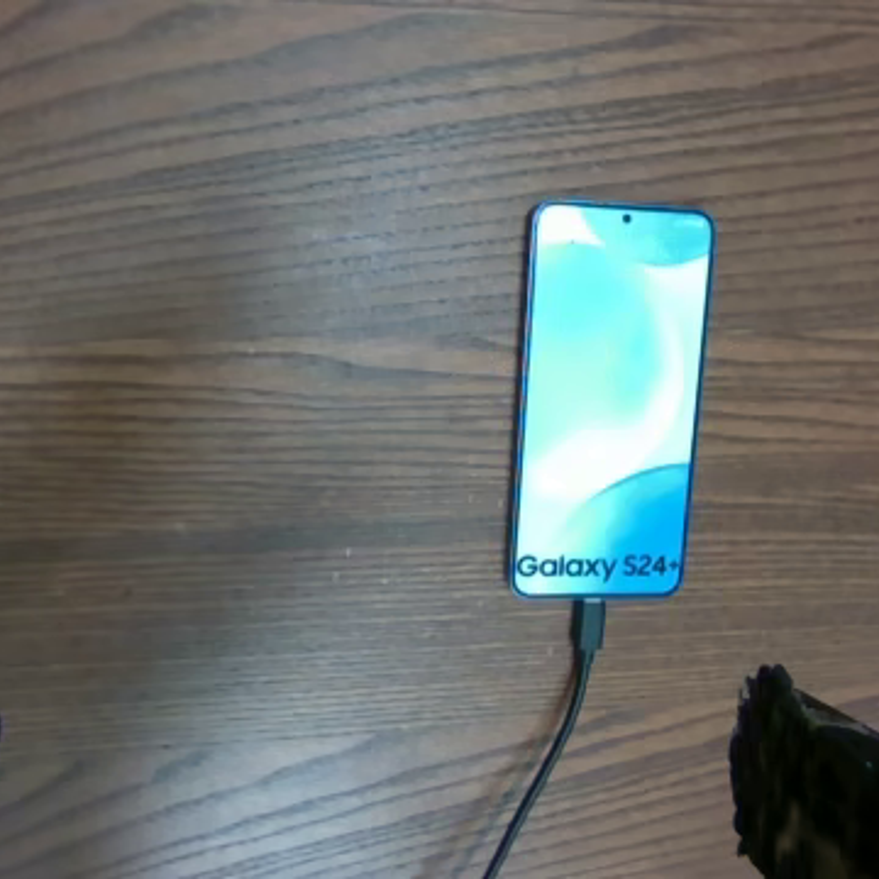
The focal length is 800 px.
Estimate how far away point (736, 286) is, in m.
0.33
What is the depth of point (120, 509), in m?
0.30
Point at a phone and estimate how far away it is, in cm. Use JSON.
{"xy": [618, 255], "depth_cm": 30.8}
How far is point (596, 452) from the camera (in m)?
0.32
